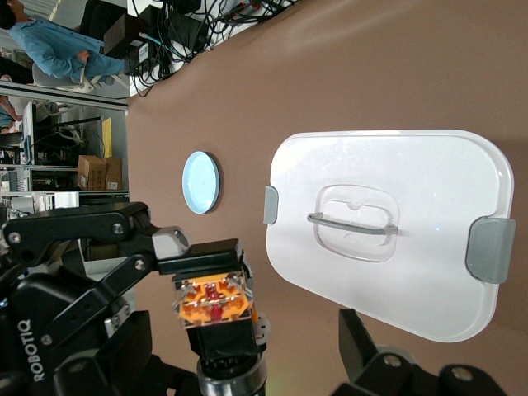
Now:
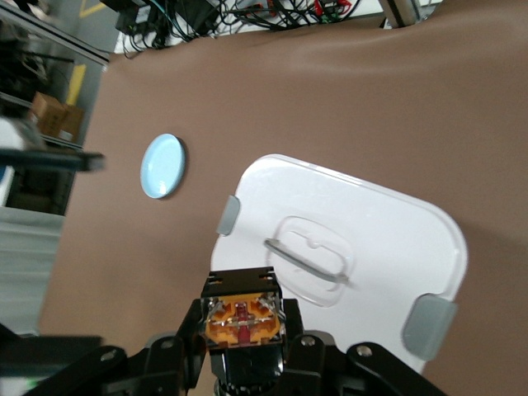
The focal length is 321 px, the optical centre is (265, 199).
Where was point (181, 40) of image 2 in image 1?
[182, 63]
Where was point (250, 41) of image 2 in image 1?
[243, 40]
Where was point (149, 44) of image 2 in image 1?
[157, 77]
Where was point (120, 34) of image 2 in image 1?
[130, 78]
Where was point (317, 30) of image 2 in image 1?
[301, 5]
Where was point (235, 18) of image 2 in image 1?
[224, 24]
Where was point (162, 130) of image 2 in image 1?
[191, 150]
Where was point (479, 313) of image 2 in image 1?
out of view
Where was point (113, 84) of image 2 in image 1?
[137, 124]
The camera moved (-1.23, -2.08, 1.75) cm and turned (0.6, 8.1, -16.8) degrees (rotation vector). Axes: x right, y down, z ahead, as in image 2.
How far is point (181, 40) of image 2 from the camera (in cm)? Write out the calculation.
In image 1: (182, 63)
Lens distortion: small
Corrected for the turn = (182, 63) rotated by (-0.6, -8.1, 16.8) degrees = (178, 36)
Shift in y = 36 - 40 = -4 px, too small to triangulate
Depth: about 96.9 cm
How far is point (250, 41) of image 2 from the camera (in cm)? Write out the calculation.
In image 1: (243, 40)
Lens distortion: small
Corrected for the turn = (243, 40) rotated by (-0.6, -8.1, 16.8) degrees = (245, 36)
Shift in x = 245 - 250 = -5 px, too small to triangulate
Depth: about 78.3 cm
